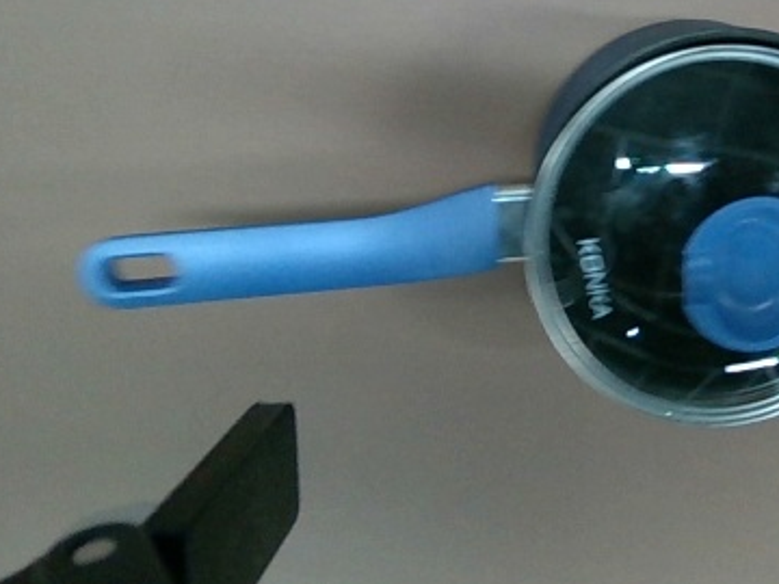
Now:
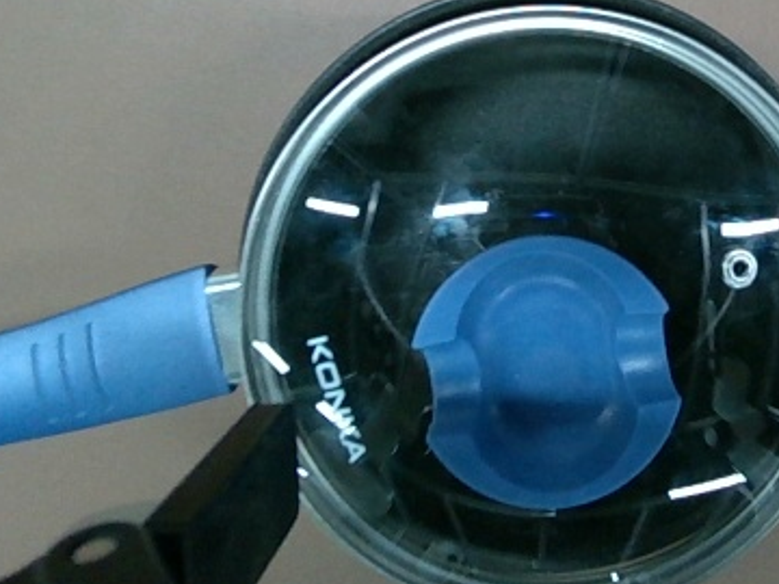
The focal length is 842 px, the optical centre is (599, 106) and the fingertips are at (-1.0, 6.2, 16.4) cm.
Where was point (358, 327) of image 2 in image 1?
[611, 235]
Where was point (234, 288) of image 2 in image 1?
[517, 200]
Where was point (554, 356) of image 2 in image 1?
[756, 265]
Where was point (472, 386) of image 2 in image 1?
[712, 277]
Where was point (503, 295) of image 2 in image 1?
[732, 228]
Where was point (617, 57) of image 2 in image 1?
out of view
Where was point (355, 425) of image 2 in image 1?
[609, 294]
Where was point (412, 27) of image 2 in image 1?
[671, 47]
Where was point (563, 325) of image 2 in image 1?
[763, 248]
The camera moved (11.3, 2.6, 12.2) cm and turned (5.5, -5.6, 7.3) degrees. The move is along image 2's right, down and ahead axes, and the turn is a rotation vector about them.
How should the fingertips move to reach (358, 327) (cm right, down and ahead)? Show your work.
Same point in image 1: (611, 235)
Lens distortion: small
With the camera's turn undone = (611, 235) rotated by (-5.5, 5.6, -7.3) degrees = (717, 312)
Shift in x = 717 − 358 = 359 px
Pixels from centre = 717 − 599 = 118 px
Depth = (focal length × move right − pixels from centre × move ahead) ÷ shift = (842 × 11.3 − 118 × 12.2) ÷ 359 = (9514.6 − 1439.6) ÷ 359 = 8075 ÷ 359 = 22.5 cm
Right of the camera = (x − centre x) × depth ÷ focal length = (358 − 599) × 22.5 ÷ 842 = -6.4 cm
Down from the camera = (y − centre y) × depth ÷ focal length = (327 − 106) × 22.5 ÷ 842 = 5.9 cm
From the fingertips = (right, down, depth) − fingertips = (-6.4, 5.9, 22.5) − (-1.0, 6.2, 16.4) = (-5.4, -0.3, 6.1) cm
Between the fingers? no
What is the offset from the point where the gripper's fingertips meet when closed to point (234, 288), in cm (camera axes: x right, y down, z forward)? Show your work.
Same point in image 1: (517, 200)
Lens distortion: small
With the camera's turn undone = (517, 200) rotated by (-5.5, 5.6, -7.3) degrees = (617, 287)
Shift in x = 617 − 234 = 383 px
Pixels from centre = 617 − 599 = 18 px
Depth = (focal length × move right − pixels from centre × move ahead) ÷ shift = (842 × 11.3 − 18 × 12.2) ÷ 383 = (9514.6 − 219.6) ÷ 383 = 9295 ÷ 383 = 24.3 cm
Right of the camera = (x − centre x) × depth ÷ focal length = (234 − 599) × 24.3 ÷ 842 = -10.5 cm
Down from the camera = (y − centre y) × depth ÷ focal length = (288 − 106) × 24.3 ÷ 842 = 5.3 cm
From the fingertips = (right, down, depth) − fingertips = (-10.5, 5.3, 24.3) − (-1.0, 6.2, 16.4) = (-9.5, -0.9, 7.9) cm
Between the fingers? no
